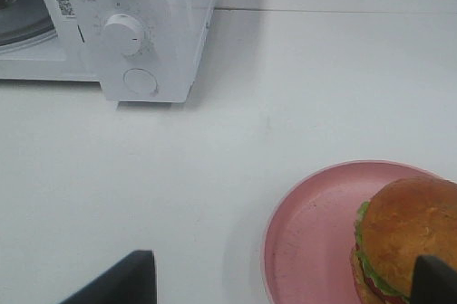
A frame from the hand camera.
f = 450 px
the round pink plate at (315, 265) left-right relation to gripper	right
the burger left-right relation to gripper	right
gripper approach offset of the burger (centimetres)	14.3
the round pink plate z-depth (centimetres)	38.9
